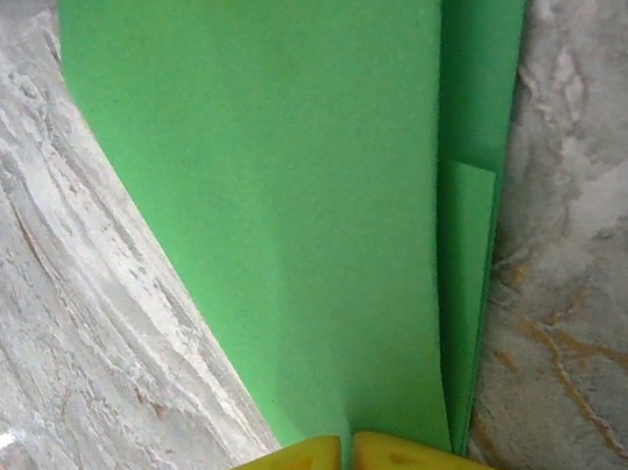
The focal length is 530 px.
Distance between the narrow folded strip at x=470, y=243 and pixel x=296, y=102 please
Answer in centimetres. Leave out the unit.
3.2
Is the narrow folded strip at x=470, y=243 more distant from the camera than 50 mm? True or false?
true
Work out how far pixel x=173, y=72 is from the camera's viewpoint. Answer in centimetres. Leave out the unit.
9.7
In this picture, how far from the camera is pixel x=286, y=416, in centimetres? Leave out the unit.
10.0
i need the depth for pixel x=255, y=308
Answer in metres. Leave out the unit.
0.097
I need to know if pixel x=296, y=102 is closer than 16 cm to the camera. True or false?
true
